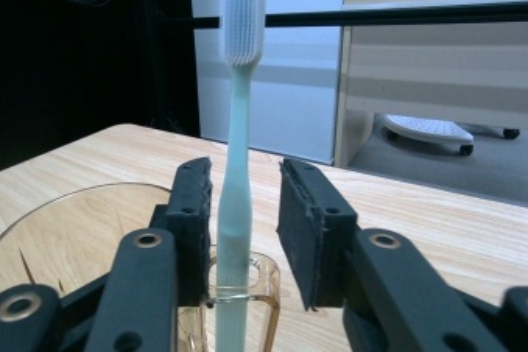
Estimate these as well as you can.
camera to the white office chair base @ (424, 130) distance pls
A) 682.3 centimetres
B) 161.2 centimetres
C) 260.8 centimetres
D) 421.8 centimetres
B) 161.2 centimetres
